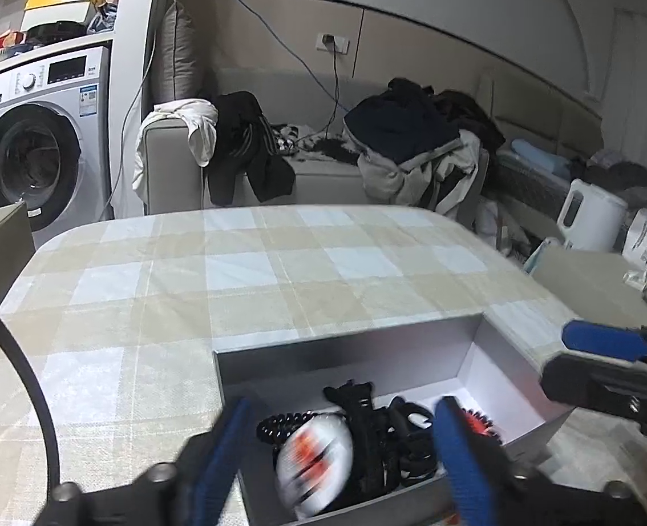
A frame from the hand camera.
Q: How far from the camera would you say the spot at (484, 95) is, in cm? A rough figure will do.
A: 193 cm.
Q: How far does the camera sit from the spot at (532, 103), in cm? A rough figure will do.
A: 204 cm.
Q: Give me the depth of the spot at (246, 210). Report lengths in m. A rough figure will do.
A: 0.53 m.
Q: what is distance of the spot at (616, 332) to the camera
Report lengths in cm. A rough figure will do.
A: 14 cm.
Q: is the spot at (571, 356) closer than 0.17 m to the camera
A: Yes.
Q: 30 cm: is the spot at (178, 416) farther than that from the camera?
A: No.
